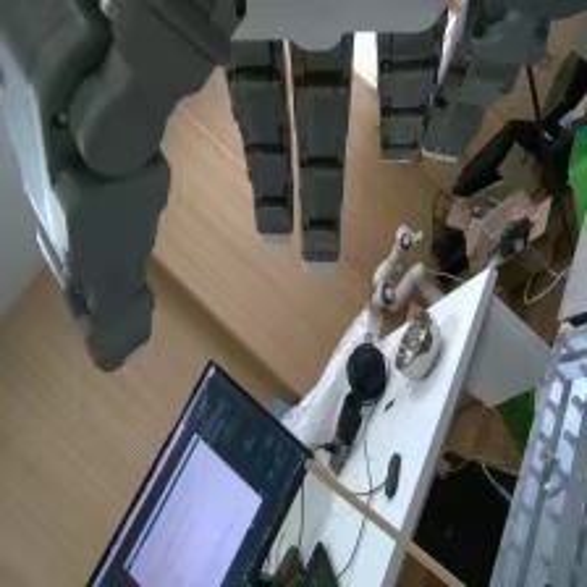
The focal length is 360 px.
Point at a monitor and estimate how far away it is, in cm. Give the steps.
Position in the image: (197, 491)
Opposite edges: (147, 472), (271, 541)
Size in pixels = √((271 − 147)² + (541 − 472)²) = 142 px
True size ≈ 33.1 cm
Distance from the camera = focal length × true size ÷ size in pixels = 360 × 33.1 ÷ 142 = 83.9 cm
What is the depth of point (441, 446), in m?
0.604
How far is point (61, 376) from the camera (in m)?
2.408
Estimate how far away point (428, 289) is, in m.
2.654
